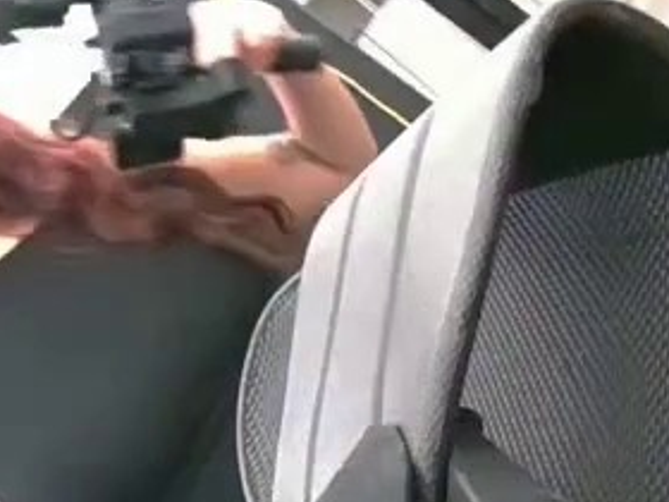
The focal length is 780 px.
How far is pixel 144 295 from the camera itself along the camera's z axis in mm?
619

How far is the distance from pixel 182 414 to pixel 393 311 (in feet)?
1.672

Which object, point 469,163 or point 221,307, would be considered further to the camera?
point 221,307

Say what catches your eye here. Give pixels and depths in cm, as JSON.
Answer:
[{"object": "person", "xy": [29, 369], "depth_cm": 59.6}]

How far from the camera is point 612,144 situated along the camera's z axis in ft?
0.525

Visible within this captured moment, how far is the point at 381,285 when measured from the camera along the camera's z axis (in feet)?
0.428

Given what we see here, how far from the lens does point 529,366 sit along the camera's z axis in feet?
0.534

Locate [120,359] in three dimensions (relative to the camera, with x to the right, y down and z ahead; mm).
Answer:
(-166, 85, 600)

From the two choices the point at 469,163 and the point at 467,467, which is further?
the point at 469,163

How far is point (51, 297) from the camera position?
61.4 centimetres

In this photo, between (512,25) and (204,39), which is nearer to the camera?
(204,39)

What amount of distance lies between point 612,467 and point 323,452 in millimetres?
58

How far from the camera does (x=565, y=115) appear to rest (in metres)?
0.155

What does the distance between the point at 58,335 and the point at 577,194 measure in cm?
51.7

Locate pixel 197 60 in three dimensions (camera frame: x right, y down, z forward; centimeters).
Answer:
(-9.7, -13.3, 56.6)

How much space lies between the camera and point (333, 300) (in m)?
0.149

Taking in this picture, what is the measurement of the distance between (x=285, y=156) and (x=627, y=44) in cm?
53.9

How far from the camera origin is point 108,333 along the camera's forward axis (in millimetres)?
606
